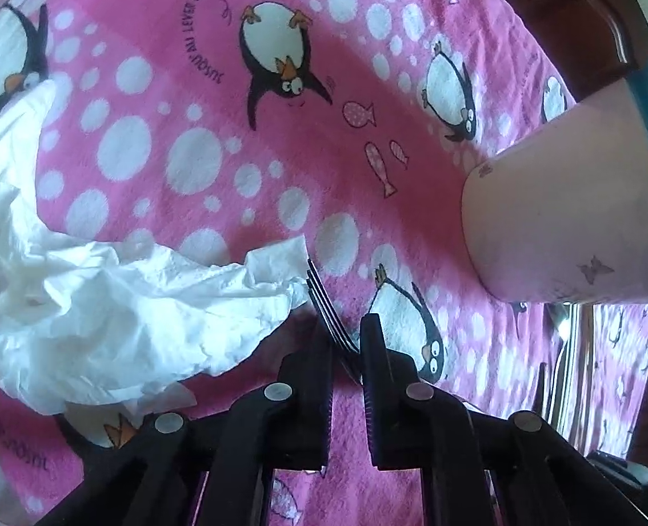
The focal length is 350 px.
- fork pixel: (328,311)
